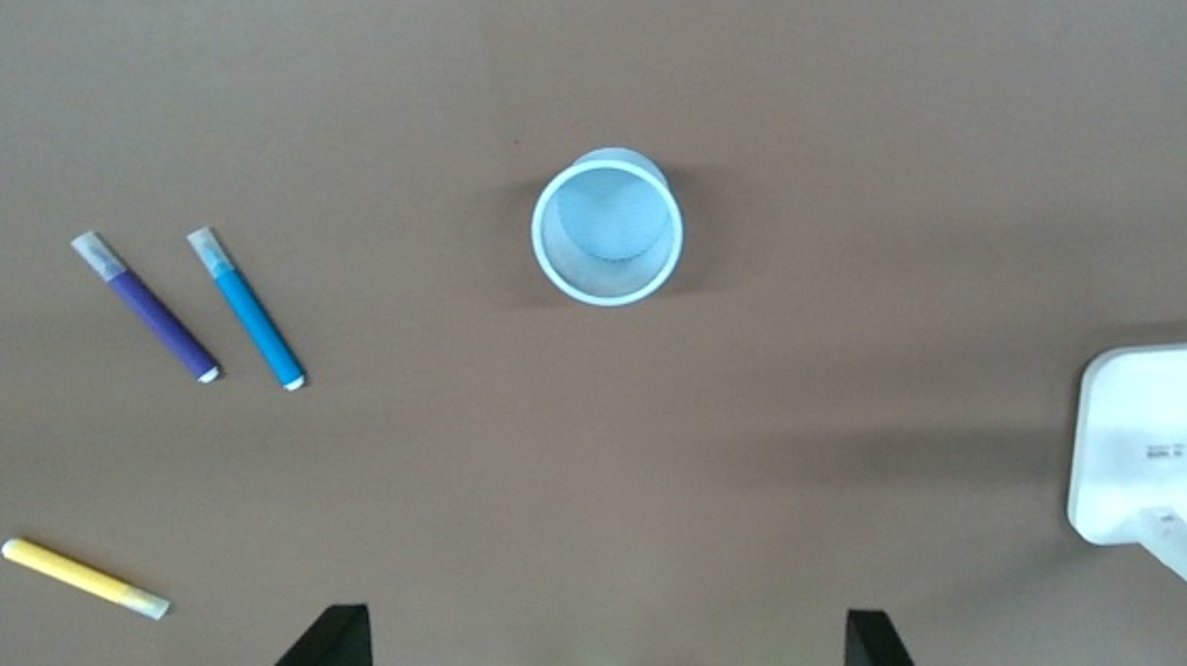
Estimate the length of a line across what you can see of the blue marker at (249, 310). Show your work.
Real size ≈ 13.2 cm
Endpoints: (198, 231), (298, 387)
Apparent size = sqrt((298 - 198)^2 + (387 - 231)^2) = 185 px
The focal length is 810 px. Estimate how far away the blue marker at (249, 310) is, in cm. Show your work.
Distance = focal length * real size / apparent size = 810 * 13.2 / 185 = 57.8 cm
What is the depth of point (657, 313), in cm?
60.4
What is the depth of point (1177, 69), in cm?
55.0
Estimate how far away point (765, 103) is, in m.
0.56
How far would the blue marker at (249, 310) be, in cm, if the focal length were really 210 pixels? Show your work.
Distance = focal length * real size / apparent size = 210 * 13.2 / 185 = 15.0 cm
